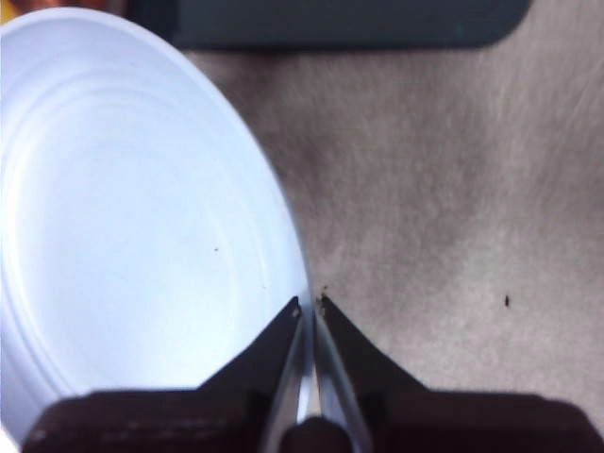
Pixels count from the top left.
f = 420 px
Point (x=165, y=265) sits 17.8 cm from the camera.
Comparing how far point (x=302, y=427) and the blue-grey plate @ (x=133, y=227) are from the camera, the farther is the blue-grey plate @ (x=133, y=227).
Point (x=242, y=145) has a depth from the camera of 14.8 cm.
